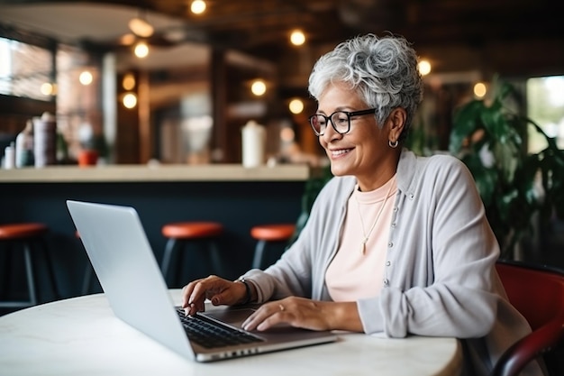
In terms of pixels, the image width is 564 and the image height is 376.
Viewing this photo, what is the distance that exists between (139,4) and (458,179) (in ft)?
20.5

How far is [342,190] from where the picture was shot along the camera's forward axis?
5.45 ft

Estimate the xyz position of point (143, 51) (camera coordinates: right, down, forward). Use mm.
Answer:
(-1418, -1395, 6395)

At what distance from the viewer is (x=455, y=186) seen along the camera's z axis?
4.35 feet

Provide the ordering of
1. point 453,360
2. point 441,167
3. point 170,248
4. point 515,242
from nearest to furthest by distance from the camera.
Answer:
1. point 453,360
2. point 441,167
3. point 515,242
4. point 170,248

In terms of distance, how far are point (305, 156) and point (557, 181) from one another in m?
6.76

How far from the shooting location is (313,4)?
23.7 ft

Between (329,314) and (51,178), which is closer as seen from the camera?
(329,314)

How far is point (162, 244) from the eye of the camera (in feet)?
13.1

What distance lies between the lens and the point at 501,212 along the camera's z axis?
2551mm

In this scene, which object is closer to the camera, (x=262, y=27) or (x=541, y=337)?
(x=541, y=337)

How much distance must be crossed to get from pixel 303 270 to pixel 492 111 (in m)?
1.34

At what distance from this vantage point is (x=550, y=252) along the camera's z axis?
20.0 ft

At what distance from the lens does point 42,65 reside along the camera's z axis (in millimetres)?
7570

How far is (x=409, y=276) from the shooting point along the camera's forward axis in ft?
4.46

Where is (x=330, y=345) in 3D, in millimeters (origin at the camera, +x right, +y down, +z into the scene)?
(83, 273, 1080)

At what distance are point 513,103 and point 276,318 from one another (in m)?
7.62

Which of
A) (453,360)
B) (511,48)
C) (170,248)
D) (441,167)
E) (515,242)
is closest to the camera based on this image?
(453,360)

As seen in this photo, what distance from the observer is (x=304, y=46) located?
9.36 metres

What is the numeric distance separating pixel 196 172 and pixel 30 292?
128 centimetres

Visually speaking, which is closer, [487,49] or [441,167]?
[441,167]

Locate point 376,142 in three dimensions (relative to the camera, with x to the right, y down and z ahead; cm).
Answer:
(22, -11, 147)

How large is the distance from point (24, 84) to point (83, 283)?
207 centimetres
